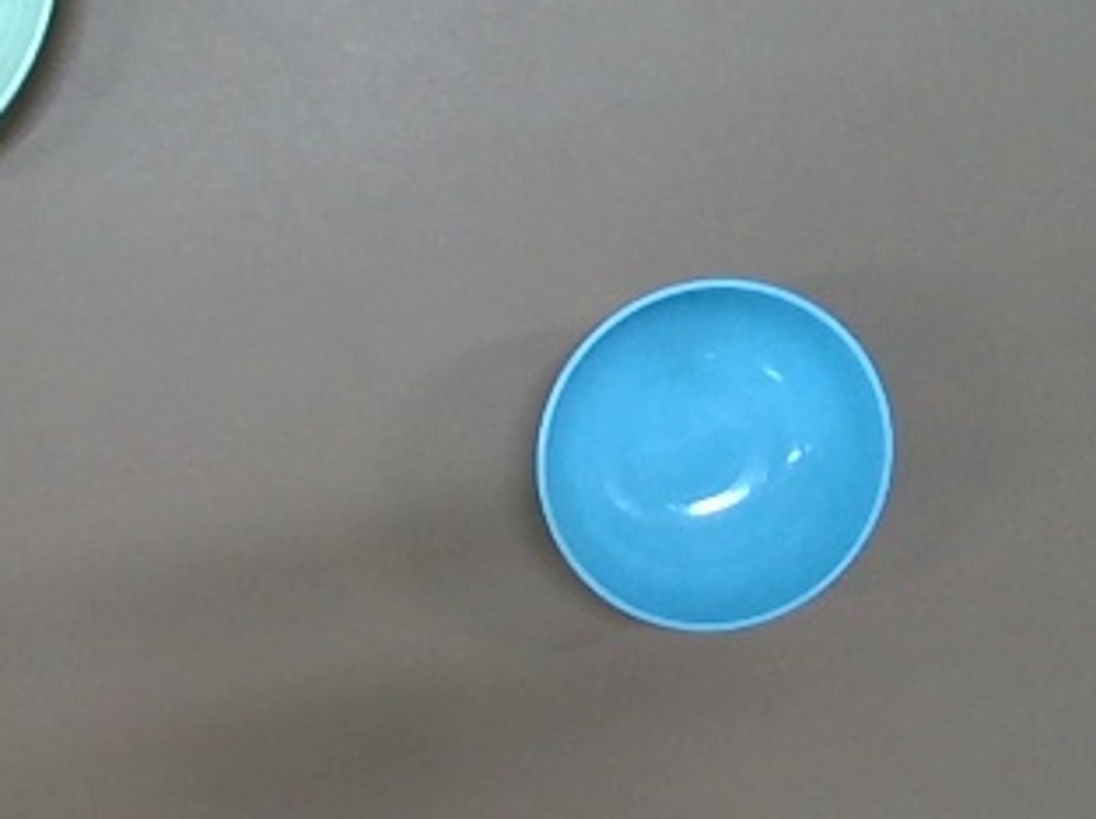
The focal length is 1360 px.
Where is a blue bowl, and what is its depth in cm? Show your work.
Location: (719, 425)
Opposite edges: (537, 456), (891, 456)
Size in pixels = 891 − 537 = 354 px
Actual size ≈ 13.4 cm
Distance = focal length × actual size / size in pixels = 1360 × 13.4 / 354 = 51.5 cm
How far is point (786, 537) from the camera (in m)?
0.542
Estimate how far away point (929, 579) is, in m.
0.572
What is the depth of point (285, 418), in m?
0.561
